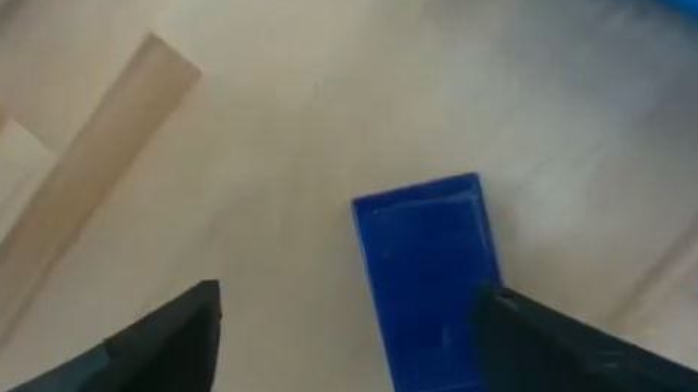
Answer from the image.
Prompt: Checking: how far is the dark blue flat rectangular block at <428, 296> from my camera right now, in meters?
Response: 0.138 m

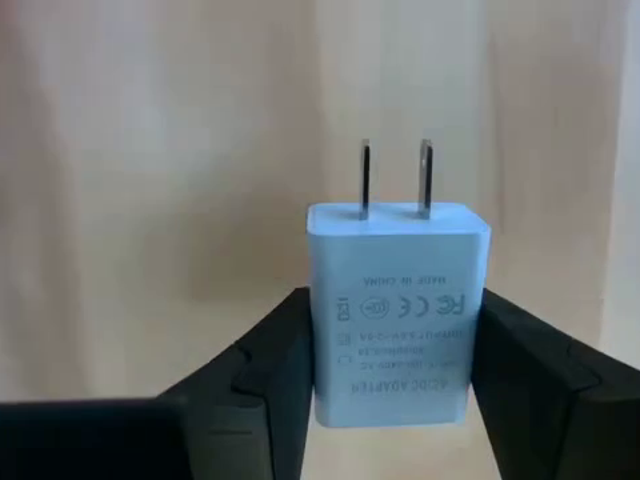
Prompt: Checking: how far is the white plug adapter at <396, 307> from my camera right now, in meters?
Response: 0.089 m

